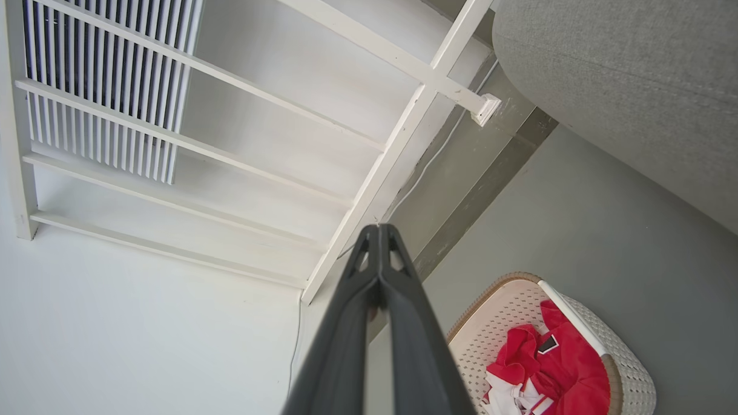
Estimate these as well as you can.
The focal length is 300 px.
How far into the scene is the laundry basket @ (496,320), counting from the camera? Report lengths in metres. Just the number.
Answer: 0.484
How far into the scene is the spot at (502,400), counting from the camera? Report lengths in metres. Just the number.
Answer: 0.467
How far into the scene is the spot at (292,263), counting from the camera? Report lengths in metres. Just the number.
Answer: 1.080
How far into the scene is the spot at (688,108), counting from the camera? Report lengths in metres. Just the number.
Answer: 0.150
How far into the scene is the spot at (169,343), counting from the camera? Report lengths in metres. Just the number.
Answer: 0.906
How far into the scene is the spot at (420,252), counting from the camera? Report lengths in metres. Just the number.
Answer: 0.806
